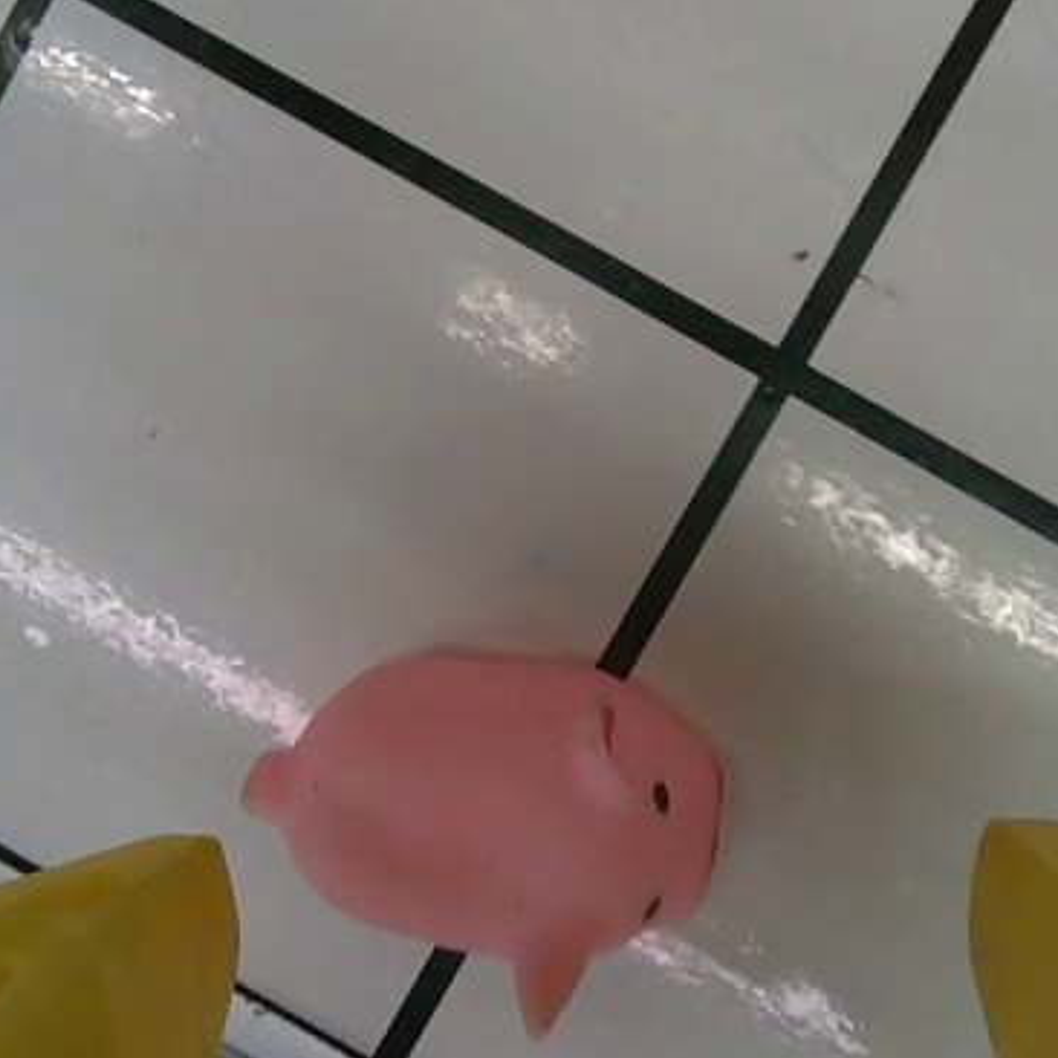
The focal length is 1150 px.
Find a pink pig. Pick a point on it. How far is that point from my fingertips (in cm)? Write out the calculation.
Where the fingertips would meet: pixel (597, 890), depth ≈ 9.3 cm
Pink pig: pixel (518, 810), depth ≈ 12.3 cm
Ahead = object depth - fingertip depth = 12.3 - 9.3 = 3.0 cm
Right of the fingertips ≈ -0.8 cm
Down from the fingertips ≈ 0.2 cm
Distance = √(ahead² + right² + down²) = √(3.0² + (-0.8)² + 0.2²) = 3.1 cm
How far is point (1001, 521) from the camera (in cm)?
13.3
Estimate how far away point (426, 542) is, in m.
0.137
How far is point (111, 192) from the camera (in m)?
0.137
